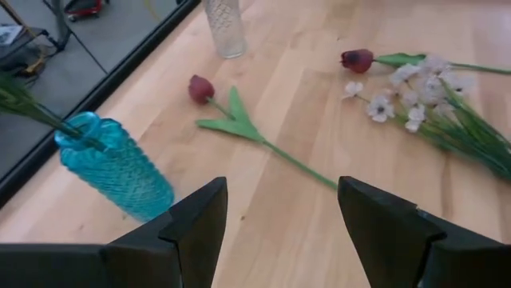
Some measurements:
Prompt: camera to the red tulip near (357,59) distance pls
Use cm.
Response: Somewhere near 36.8 centimetres.

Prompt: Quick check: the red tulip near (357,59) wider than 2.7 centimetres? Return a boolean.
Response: true

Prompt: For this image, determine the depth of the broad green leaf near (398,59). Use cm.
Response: Looks like 36.6 centimetres.

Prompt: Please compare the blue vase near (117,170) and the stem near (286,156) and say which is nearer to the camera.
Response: The blue vase, by the look of it.

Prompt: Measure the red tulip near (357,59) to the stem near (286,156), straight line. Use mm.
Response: Looks like 182 millimetres.

